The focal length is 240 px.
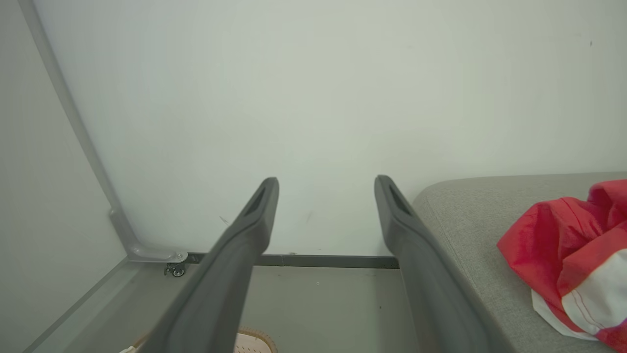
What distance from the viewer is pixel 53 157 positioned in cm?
57.3

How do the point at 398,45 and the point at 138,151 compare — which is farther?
the point at 138,151

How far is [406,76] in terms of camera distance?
1.577 feet

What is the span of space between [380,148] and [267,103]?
0.275 m

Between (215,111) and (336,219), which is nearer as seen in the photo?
(215,111)

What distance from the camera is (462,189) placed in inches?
17.44

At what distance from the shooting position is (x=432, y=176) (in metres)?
0.568

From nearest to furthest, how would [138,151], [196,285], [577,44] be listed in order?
1. [196,285]
2. [577,44]
3. [138,151]

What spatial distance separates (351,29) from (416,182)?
14.22 inches

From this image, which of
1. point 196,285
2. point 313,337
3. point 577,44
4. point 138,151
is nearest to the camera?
point 196,285

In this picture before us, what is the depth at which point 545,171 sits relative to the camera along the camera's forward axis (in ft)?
1.705

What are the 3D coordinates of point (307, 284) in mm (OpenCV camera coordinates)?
(-16, 321, 709)

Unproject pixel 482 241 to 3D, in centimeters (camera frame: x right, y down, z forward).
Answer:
(23.0, 9.1, 32.7)

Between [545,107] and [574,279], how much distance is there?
41.4cm

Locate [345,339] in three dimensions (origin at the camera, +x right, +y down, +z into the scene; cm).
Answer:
(7.4, 38.6, 56.4)

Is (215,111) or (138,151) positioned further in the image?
(138,151)

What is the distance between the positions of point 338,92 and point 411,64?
0.150m

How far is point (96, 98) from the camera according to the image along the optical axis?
0.604 metres

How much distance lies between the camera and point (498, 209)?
1.216 feet

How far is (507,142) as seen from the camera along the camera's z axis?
19.91 inches

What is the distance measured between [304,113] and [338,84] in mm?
96

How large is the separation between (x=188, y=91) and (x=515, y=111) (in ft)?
2.305

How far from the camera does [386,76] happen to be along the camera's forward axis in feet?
1.597
